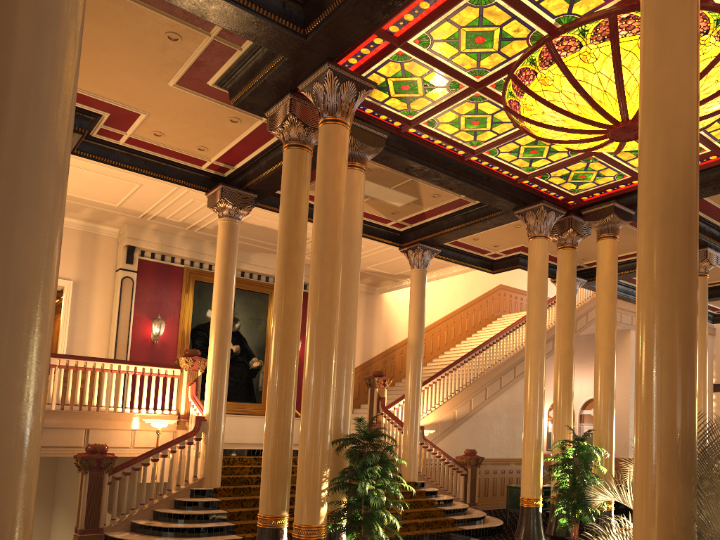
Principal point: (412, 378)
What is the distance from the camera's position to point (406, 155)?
8.89 m

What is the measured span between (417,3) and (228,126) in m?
3.77

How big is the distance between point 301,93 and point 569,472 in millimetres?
6631

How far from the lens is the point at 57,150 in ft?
4.99

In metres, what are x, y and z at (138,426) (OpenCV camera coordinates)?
(-4.59, 0.81, 10.41)

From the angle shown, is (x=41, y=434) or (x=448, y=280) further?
(x=448, y=280)

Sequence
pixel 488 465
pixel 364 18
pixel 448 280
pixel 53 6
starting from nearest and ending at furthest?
pixel 53 6
pixel 364 18
pixel 488 465
pixel 448 280

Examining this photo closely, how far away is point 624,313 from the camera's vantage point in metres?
20.6

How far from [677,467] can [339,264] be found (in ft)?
14.5

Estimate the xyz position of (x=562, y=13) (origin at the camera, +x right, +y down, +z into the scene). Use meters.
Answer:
(1.51, -3.68, 6.15)

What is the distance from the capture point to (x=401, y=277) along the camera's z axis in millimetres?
17339

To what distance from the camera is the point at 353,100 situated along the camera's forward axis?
6904mm

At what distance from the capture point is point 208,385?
9.99m

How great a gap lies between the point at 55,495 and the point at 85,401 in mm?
9340

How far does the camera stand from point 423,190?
10.8 metres

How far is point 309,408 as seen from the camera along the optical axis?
654 centimetres

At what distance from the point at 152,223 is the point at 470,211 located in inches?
277

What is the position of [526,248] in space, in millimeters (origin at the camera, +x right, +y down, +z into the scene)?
(2651, -2972, 13934)

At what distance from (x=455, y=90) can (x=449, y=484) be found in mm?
8288

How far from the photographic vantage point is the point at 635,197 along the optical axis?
10.4 metres

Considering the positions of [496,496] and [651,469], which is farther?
[496,496]

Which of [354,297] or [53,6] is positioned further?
[354,297]

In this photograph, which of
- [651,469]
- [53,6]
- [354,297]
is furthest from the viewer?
[354,297]
